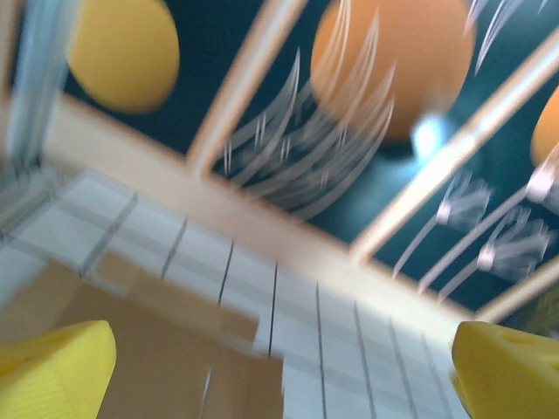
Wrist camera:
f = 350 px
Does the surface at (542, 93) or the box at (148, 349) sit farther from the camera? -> The surface at (542, 93).
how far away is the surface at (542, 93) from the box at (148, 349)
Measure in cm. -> ~66.0 centimetres.
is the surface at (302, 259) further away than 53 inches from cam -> No.
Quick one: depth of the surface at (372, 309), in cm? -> ~77.0 centimetres.
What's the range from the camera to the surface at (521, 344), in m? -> ~0.075 metres.
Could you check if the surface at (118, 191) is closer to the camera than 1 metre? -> Yes.
